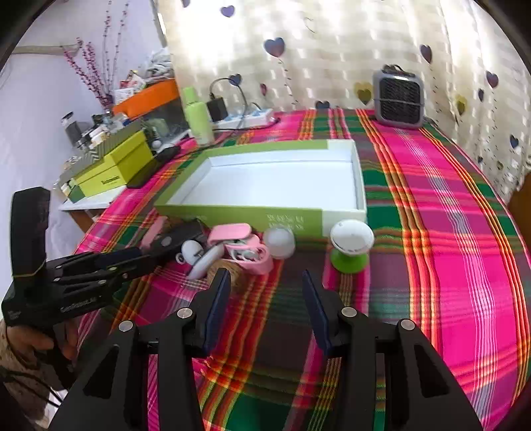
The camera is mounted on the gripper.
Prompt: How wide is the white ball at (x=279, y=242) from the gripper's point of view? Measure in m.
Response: 0.025 m

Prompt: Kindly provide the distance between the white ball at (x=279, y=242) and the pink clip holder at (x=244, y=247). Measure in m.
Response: 0.032 m

